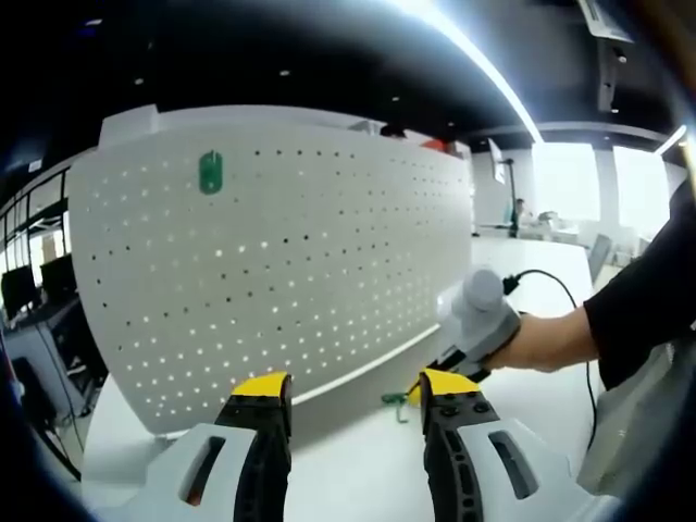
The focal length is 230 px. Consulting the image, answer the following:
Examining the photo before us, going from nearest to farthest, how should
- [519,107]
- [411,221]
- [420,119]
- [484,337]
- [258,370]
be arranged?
[484,337], [258,370], [411,221], [519,107], [420,119]

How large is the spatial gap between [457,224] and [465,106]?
12.296ft

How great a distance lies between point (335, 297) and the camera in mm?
305

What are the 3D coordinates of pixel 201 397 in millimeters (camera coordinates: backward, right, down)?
(-208, -188, 165)

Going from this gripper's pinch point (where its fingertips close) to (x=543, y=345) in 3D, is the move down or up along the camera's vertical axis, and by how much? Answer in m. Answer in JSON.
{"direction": "down", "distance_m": 0.022}

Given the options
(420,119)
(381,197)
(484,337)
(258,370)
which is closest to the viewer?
(484,337)

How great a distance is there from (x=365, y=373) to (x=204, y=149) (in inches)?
15.21

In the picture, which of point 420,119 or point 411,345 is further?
point 420,119

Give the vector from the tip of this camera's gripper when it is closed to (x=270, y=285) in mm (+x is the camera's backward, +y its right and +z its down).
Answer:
(-126, -90, -28)

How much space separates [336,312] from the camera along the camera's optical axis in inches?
12.17

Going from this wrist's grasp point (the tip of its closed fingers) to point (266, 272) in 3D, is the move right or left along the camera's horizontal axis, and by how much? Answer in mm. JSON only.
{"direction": "left", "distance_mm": 93}

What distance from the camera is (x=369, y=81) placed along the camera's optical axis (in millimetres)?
2150

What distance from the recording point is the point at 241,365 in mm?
239

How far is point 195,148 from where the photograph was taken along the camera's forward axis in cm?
17.5

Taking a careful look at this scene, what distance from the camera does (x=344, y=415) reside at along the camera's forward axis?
264 millimetres

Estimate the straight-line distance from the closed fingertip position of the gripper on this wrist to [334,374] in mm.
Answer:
232

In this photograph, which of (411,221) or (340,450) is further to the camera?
(411,221)

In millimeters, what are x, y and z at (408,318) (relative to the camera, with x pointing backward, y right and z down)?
(-405, 102, 95)

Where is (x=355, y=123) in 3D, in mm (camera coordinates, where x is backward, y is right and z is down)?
(-2877, 40, -2041)

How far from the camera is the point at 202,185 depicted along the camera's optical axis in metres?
0.189

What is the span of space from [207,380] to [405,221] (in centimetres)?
36.5

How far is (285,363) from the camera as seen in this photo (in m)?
0.274

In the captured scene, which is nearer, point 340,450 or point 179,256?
point 179,256

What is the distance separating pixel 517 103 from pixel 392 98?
1.906 metres

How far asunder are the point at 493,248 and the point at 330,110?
2.732 m

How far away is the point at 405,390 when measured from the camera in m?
0.301

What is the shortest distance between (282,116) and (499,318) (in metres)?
3.027
